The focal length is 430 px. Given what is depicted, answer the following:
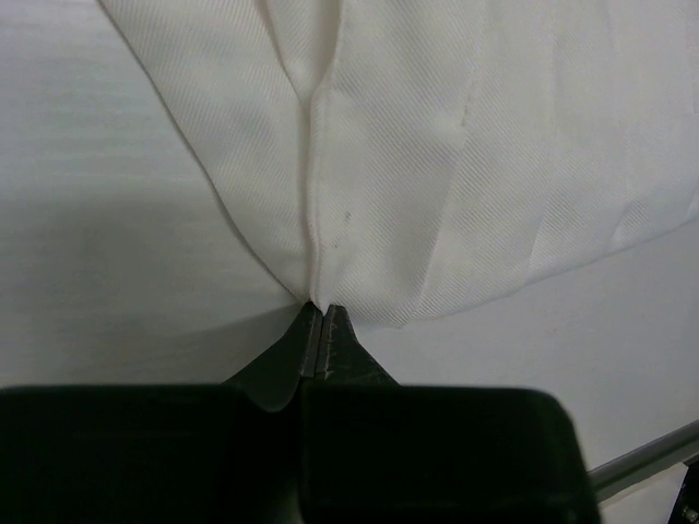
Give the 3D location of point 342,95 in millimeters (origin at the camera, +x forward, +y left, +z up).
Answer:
(127, -1, 50)

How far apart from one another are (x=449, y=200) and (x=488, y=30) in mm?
55

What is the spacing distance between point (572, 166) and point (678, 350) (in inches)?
7.97

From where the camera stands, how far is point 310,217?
132mm

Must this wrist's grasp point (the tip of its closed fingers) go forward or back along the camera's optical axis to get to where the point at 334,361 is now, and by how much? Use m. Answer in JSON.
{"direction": "back", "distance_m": 0.057}

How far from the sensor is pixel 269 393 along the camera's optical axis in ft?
0.243

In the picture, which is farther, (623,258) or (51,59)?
(623,258)

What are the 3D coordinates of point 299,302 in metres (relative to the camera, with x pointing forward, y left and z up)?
(0.145, 0.014, -0.012)

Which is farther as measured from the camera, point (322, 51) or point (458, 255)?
point (458, 255)

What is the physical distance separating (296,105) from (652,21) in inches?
6.02

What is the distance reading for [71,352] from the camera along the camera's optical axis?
11.4 cm

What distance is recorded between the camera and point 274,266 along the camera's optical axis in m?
0.135

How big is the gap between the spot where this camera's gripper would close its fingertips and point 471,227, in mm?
63

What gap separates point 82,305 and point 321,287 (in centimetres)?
6.8

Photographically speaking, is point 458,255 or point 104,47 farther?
point 458,255

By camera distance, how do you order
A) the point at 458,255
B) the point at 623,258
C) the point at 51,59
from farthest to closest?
1. the point at 623,258
2. the point at 458,255
3. the point at 51,59

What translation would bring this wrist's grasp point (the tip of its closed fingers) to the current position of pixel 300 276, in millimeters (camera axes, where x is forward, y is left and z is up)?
(-10, 7, 13)

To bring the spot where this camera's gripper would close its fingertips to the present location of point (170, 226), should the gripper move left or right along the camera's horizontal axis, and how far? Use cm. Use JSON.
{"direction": "left", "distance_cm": 4.0}

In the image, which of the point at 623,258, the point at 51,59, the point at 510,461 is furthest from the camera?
the point at 623,258

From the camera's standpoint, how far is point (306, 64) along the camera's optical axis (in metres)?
0.120

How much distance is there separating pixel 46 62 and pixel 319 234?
0.079m

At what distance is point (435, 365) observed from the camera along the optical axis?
180 millimetres

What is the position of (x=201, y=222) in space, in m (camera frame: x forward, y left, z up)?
(0.120, 0.039, 0.012)

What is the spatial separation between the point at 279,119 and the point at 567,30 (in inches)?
4.43

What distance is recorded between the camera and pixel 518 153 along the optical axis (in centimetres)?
15.5

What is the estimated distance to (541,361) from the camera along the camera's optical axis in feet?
0.706

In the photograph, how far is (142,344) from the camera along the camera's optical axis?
0.121m
